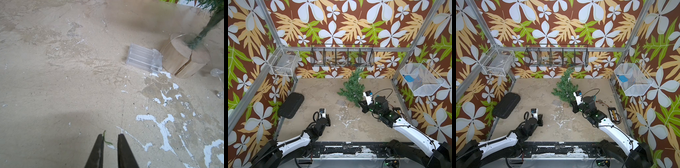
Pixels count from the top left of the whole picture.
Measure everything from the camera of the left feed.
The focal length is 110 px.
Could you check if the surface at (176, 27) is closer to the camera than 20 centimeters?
no

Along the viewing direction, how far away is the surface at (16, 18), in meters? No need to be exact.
approx. 0.25 meters

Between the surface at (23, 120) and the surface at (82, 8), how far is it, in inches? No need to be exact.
approx. 13 inches

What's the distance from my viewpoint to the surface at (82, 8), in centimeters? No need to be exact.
approx. 33 centimeters

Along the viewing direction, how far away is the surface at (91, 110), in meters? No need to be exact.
approx. 0.18 meters

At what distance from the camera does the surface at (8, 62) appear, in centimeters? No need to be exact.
approx. 19 centimeters

